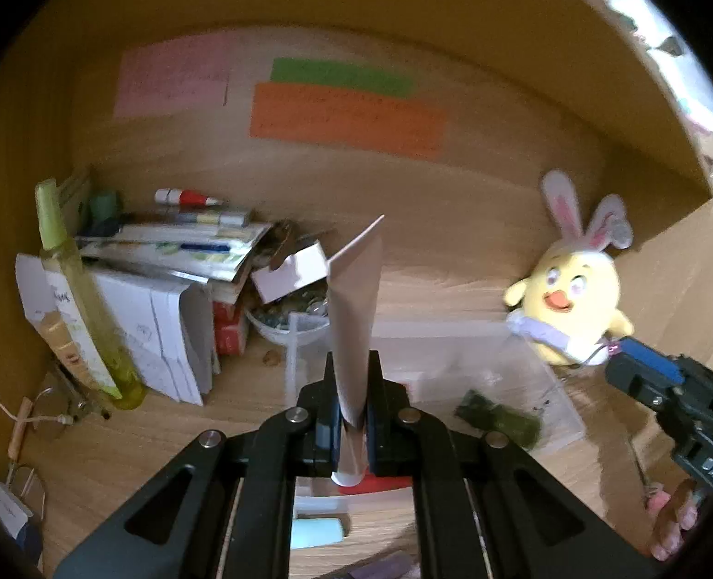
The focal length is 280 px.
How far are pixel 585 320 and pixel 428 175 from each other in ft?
0.907

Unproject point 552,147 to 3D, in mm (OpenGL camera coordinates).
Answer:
(274, 199, -289)

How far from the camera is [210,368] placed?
0.794ft

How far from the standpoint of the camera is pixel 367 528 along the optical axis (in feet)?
0.541

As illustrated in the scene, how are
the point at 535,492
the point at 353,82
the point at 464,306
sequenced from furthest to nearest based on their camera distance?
the point at 464,306
the point at 353,82
the point at 535,492

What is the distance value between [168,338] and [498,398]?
1.139ft

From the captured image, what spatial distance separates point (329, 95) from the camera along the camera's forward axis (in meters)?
0.238

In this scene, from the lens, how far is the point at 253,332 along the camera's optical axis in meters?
0.319

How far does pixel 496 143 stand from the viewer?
286mm

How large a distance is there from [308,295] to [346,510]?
0.212m

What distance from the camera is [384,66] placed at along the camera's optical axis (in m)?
0.225

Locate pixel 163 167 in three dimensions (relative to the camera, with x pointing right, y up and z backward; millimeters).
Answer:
(-217, 137, -243)

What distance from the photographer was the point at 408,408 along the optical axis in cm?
8.1

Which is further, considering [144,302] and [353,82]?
[353,82]

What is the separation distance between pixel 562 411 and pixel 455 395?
0.412ft

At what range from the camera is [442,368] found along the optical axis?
31.9 cm

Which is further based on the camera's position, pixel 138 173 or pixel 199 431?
pixel 138 173
